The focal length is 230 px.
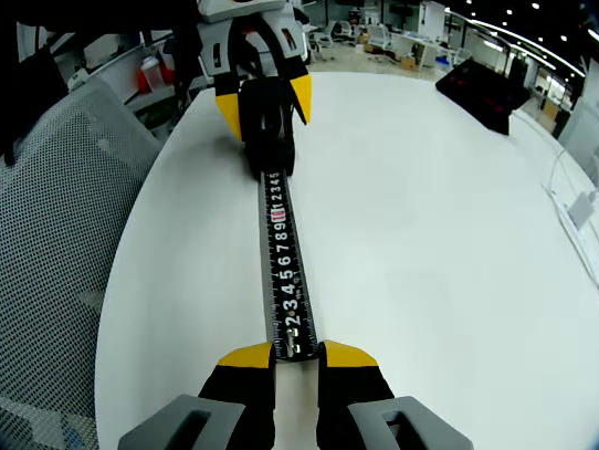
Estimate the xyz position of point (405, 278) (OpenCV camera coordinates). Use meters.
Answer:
(0.074, 0.037, 0.150)

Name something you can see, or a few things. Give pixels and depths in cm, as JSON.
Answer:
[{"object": "blade", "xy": [277, 260], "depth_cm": 15.1}, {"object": "case", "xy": [266, 124], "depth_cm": 19.1}]

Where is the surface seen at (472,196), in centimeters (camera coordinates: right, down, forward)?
(18.5, -3.1, 20.0)

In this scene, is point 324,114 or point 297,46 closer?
point 297,46

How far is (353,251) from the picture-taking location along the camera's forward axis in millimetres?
166

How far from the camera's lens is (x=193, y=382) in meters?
0.11

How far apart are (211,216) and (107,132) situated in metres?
0.21

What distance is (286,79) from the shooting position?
0.19 m

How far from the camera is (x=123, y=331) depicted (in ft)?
0.41

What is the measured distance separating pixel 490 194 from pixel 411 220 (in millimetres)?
131

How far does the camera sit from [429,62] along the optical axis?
2.85 meters

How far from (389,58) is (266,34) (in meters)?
4.02

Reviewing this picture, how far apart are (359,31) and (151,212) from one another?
175.61 inches

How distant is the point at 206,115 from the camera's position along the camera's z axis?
338 millimetres

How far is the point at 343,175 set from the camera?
0.22 m

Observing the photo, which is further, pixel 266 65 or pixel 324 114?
pixel 266 65

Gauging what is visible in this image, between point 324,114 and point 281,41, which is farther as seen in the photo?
point 324,114

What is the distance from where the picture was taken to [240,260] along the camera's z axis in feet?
0.54
